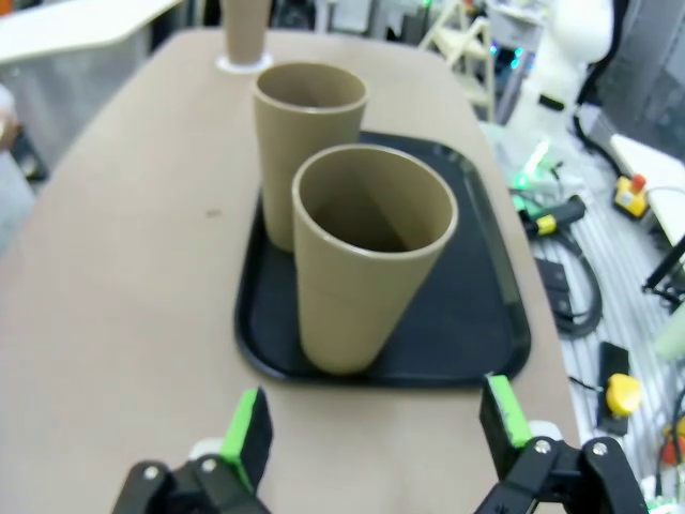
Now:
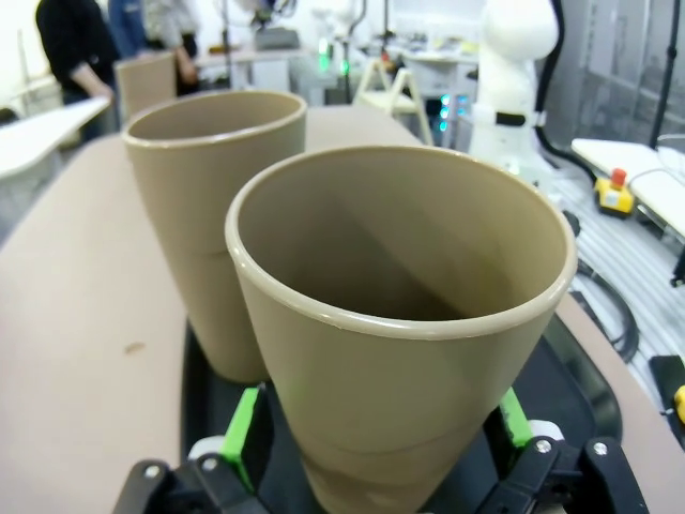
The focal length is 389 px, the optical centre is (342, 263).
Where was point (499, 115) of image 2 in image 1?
[542, 97]
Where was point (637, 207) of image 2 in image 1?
[648, 214]
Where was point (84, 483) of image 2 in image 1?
[163, 298]
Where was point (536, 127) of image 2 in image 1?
[574, 117]
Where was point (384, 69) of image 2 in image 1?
[465, 11]
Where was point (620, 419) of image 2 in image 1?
[528, 351]
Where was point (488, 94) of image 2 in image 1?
[538, 76]
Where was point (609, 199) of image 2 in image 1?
[623, 199]
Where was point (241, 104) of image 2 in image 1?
[327, 78]
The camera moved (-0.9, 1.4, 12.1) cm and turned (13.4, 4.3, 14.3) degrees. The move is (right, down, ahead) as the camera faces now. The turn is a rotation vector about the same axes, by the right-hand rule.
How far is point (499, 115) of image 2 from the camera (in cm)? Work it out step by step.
In image 1: (542, 97)
Lens distortion: too large to triangulate
Estimated depth ≈ 59.9 cm
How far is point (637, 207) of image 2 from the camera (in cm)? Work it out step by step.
In image 1: (648, 214)
Lens distortion: too large to triangulate
Estimated depth ≈ 71.5 cm
